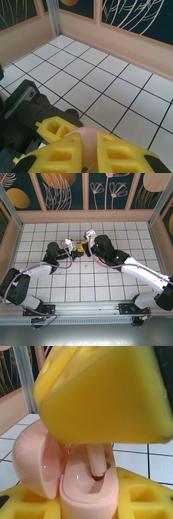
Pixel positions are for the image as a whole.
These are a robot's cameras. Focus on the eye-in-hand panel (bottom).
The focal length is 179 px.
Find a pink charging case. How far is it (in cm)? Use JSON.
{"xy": [84, 483], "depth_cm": 6.6}
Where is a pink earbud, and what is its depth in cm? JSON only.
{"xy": [98, 465], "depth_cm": 6.8}
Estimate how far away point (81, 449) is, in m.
0.082
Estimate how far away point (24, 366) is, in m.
0.763
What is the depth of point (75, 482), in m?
0.065
